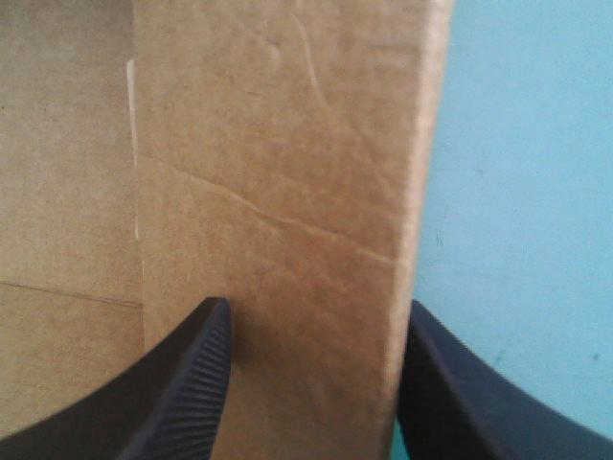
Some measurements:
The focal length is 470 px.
Query: Compare the depth of the spot at column 434, row 143 and the spot at column 443, row 412; which is closer to the camera?
A) the spot at column 443, row 412 B) the spot at column 434, row 143
Result: A) the spot at column 443, row 412
Query: Can you measure the spot at column 434, row 143 to the spot at column 578, row 231?
A) 0.12 m B) 0.07 m C) 0.20 m
Result: B) 0.07 m
Query: The spot at column 179, row 336 closer than the spot at column 578, row 231?
A) Yes B) No
Result: A) Yes
Query: Is the camera closer to the spot at column 25, row 356 than to the spot at column 533, row 407?
A) No B) Yes
Result: A) No
Query: Is the spot at column 107, row 250 less than 0.12 m from the camera?
A) Yes B) No
Result: B) No
